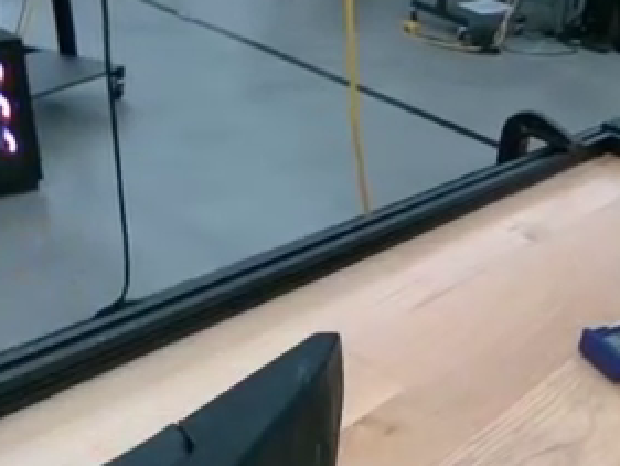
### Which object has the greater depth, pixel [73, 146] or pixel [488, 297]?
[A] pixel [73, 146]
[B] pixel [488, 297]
A

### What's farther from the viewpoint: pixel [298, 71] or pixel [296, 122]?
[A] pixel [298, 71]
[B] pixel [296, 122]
A

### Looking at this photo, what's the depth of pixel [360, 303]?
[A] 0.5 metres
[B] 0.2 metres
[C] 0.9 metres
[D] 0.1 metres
A

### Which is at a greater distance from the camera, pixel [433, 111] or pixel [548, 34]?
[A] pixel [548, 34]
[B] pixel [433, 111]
A

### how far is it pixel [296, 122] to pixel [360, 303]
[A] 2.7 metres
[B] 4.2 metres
A

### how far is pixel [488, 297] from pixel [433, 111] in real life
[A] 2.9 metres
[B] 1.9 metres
A

